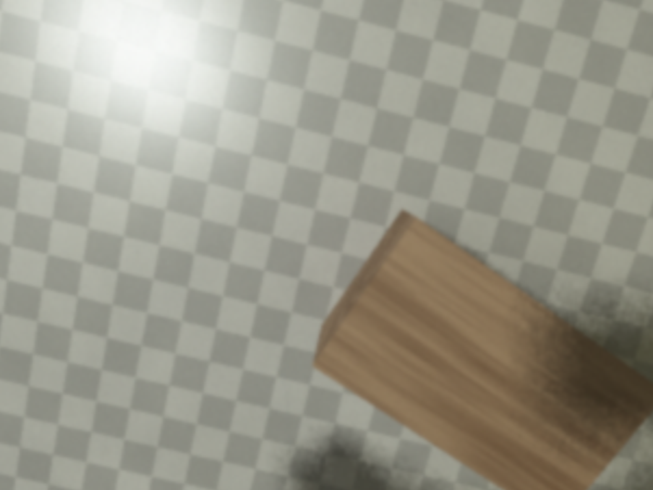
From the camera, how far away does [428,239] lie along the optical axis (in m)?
0.133

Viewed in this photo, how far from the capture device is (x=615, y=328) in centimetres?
17.4

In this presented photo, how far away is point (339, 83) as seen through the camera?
0.561ft

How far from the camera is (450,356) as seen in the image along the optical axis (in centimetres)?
13.6

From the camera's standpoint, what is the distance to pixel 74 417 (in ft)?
0.609

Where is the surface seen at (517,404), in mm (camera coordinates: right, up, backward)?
(47, -39, -136)

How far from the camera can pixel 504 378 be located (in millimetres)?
136

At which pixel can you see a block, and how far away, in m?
(482, 369), 0.136 m

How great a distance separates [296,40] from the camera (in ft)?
0.559

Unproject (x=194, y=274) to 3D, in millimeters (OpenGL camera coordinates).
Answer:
(-39, -10, -179)

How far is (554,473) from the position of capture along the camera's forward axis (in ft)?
0.451
